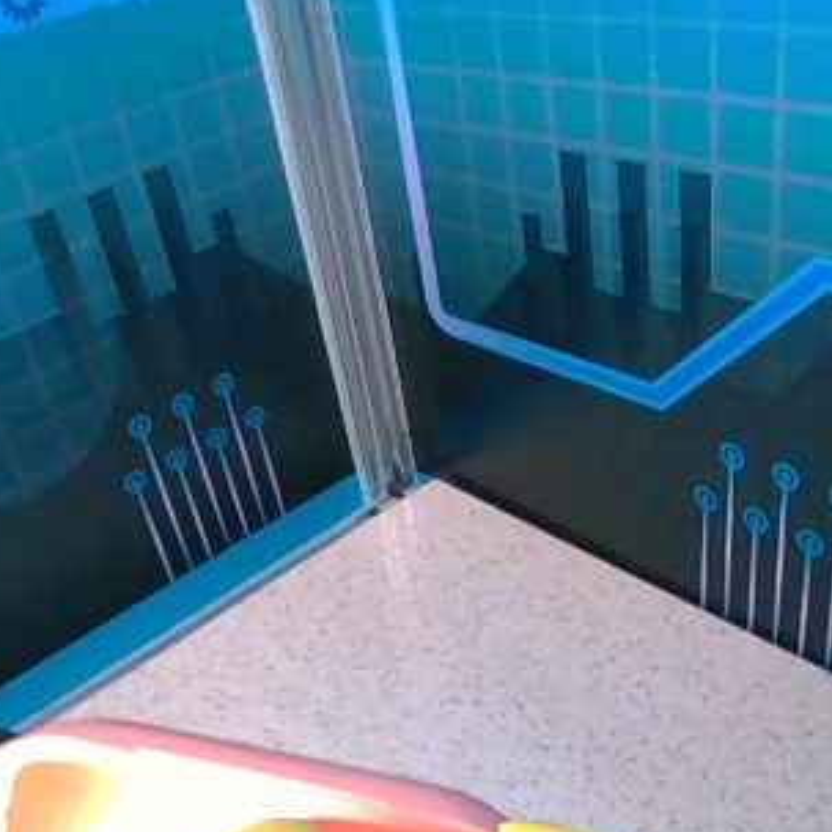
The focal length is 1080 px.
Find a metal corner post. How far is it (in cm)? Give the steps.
Location: (275, 26)
Edges: (284, 162), (354, 146)
Span in the image = sqrt((354 - 284)^2 + (162 - 146)^2) = 72 px
Actual span: about 5.2 cm
Distance from the camera = focal length * actual span / span in the image = 1080 * 5.2 / 72 = 78.0 cm
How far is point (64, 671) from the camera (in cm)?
78.8
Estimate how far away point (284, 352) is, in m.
0.853
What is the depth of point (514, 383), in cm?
77.6
